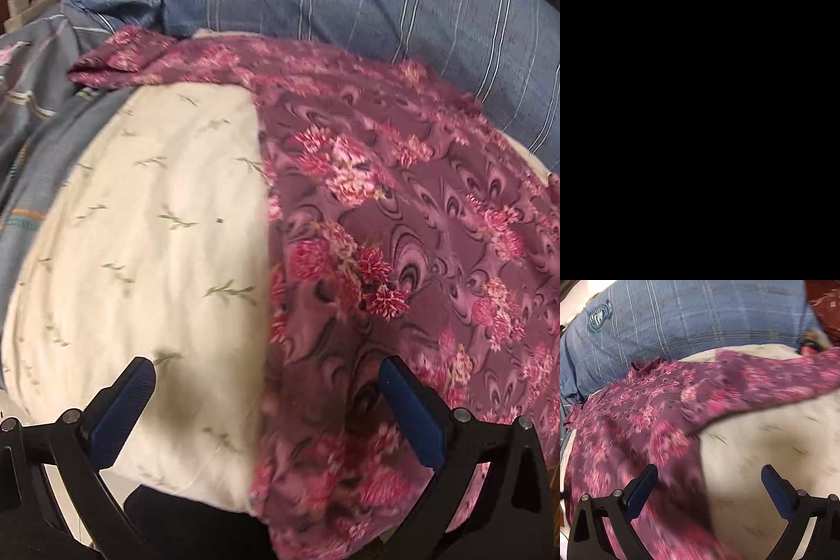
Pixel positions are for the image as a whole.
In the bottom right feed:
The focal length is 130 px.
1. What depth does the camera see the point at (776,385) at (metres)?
~0.142 metres
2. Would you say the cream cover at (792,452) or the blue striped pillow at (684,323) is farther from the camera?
The blue striped pillow
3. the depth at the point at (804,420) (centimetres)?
~12.2 centimetres
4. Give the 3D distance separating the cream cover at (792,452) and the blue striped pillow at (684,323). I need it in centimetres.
~34.2 centimetres
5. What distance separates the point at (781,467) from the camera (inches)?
~4.1 inches
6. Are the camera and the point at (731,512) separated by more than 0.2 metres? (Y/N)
N
